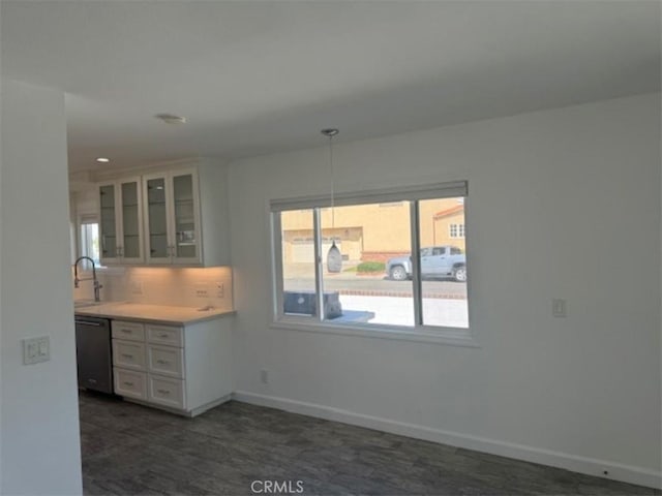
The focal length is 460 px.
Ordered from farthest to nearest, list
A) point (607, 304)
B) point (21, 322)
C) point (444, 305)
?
point (444, 305)
point (607, 304)
point (21, 322)

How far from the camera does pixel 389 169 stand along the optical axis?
360 cm

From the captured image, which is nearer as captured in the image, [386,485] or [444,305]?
[386,485]

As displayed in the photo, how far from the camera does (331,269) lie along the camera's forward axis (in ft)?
11.3

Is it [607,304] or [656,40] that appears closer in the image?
[656,40]

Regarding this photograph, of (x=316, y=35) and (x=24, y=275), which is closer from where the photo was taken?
(x=316, y=35)

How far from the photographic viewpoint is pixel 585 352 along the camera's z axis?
116 inches

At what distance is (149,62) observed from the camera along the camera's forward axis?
198 centimetres

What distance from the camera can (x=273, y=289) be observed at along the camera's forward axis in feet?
14.0

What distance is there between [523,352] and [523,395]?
29 centimetres

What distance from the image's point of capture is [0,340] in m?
2.06

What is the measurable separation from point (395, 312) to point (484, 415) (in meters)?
0.98

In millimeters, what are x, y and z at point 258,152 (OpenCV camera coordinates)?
(-639, -839, 4070)

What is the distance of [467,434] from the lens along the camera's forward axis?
3.35 metres

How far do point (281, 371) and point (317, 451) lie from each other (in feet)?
3.21

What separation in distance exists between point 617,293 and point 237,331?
10.4 feet

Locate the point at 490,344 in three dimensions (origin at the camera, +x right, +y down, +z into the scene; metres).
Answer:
(1.12, 0.68, 3.25)

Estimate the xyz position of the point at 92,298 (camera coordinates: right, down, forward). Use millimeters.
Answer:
(-2963, 623, 5770)

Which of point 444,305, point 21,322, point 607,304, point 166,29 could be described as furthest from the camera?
point 444,305

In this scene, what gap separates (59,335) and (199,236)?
6.79 feet

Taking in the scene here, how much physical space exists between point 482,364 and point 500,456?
626mm

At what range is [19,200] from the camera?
2.13 meters

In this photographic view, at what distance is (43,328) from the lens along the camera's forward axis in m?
2.21
